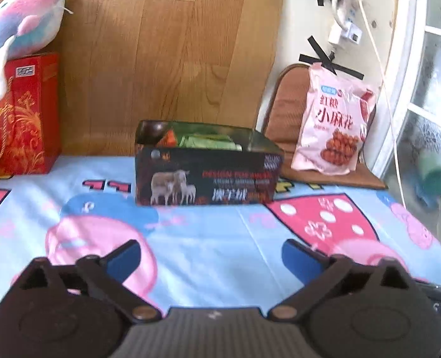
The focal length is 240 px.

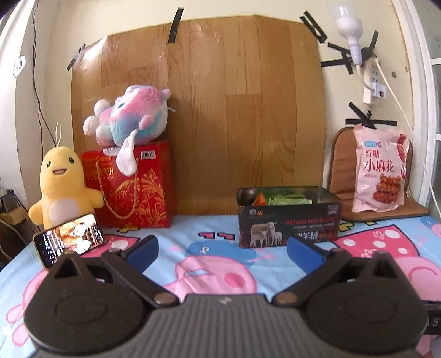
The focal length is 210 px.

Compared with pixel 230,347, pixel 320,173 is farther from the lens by 50.3 cm.
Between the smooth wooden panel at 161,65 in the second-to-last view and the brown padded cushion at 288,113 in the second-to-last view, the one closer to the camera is the smooth wooden panel.
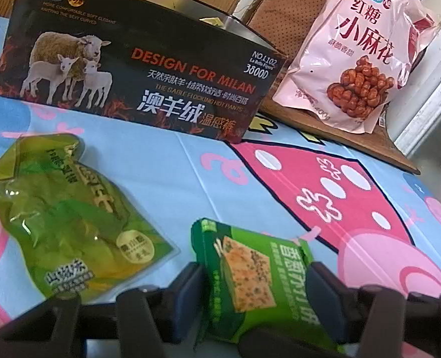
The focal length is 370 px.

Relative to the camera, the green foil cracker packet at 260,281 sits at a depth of 15.5 cm.
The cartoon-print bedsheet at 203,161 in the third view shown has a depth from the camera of 26.2 cm.
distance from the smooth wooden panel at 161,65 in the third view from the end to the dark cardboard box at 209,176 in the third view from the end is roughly 24.2 cm
